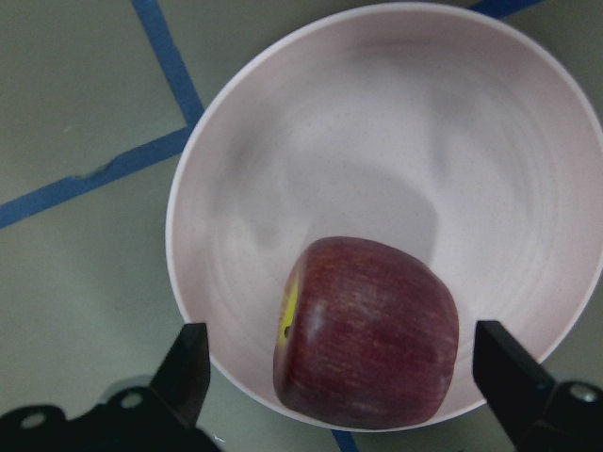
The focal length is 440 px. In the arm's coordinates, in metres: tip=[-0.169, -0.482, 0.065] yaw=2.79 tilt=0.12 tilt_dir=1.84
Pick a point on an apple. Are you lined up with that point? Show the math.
Apple: pixel (367, 341)
Going straight down, the gripper lands at: (341, 331)
Error right in the picture ≈ 0.008 m
Error up in the picture ≈ 0.002 m
Picture right, in the arm's axes = (cos(yaw), sin(yaw)) = (cos(2.79), sin(2.79)) = (-0.939, 0.344)
Picture up, in the arm's axes = (-sin(yaw), cos(yaw)) = (-0.344, -0.939)
Move = error right × picture right + error up × picture up = 0.008 × (-0.939, 0.344) + 0.002 × (-0.344, -0.939) = (-0.008, 0.001) m
New position = tip + move = (-0.169, -0.482) + (-0.008, 0.001) = (-0.177, -0.481) m
Length of the move = √((-0.008)² + 0.001²) = 0.008 m
Lined up (within 0.02 m)? 0.008 < 0.02, so yes
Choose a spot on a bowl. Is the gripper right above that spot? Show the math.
Bowl: pixel (415, 127)
Going straight down, the gripper lands at: (341, 331)
Error right in the picture ≈ 0.042 m
Error up in the picture ≈ 0.065 m
Picture right, in the arm's axes = (cos(yaw), sin(yaw)) = (cos(2.79), sin(2.79)) = (-0.939, 0.344)
Picture up, in the arm's axes = (-sin(yaw), cos(yaw)) = (-0.344, -0.939)
Move = error right × picture right + error up × picture up = 0.042 × (-0.939, 0.344) + 0.065 × (-0.344, -0.939) = (-0.062, -0.047) m
New position = tip + move = (-0.169, -0.482) + (-0.062, -0.047) = (-0.231, -0.529) m
Length of the move = √((-0.062)² + (-0.047)²) = 0.078 m
Lined up (within 0.02 m)? 0.078 ≥ 0.02, so no
